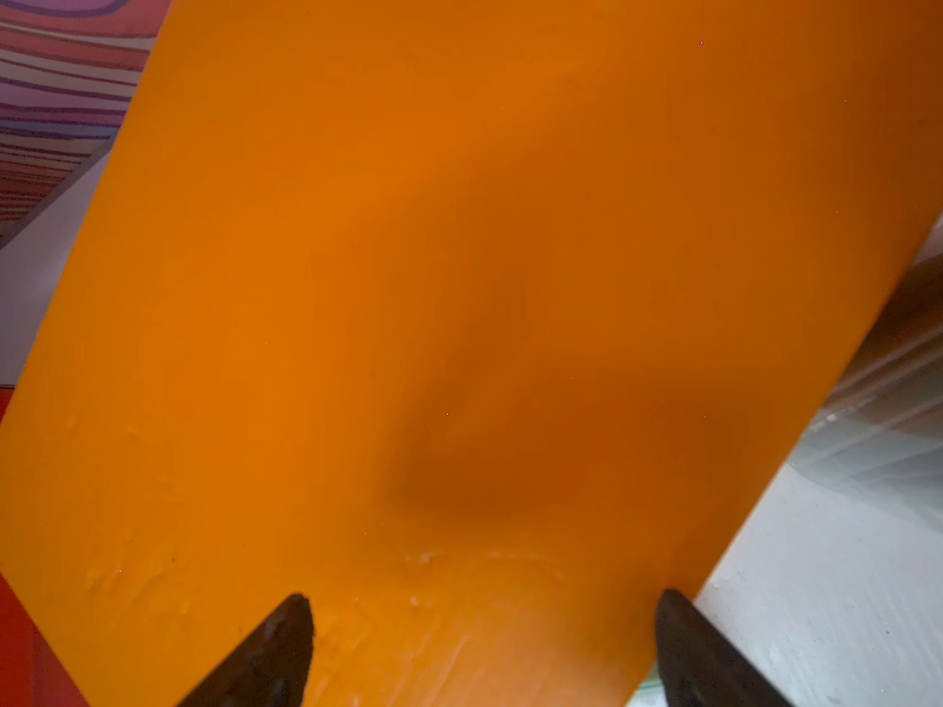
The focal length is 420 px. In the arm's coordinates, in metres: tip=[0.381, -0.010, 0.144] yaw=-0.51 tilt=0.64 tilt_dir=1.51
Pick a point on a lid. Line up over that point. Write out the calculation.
Lid: pixel (425, 261)
Spot straight below the gripper: (511, 587)
Offset right in the picture ≈ -0.027 m
Offset up in the picture ≈ 0.086 m
Picture right, in the arm's axes = (cos(yaw), sin(yaw)) = (cos(-0.51), sin(-0.51)) = (0.873, -0.488)
Picture up, in the arm's axes = (-sin(yaw), cos(yaw)) = (0.488, 0.873)
Move = offset right × picture right + offset up × picture up = -0.027 × (0.873, -0.488) + 0.086 × (0.488, 0.873) = (0.018, 0.088) m
Target = tip + move = (0.381, -0.010) + (0.018, 0.088) = (0.399, 0.078) m
Distance to move = √(0.018² + 0.088²) = 0.090 m
Lined up to begin with (within 0.02 m)? 0.090 ≥ 0.02, so no
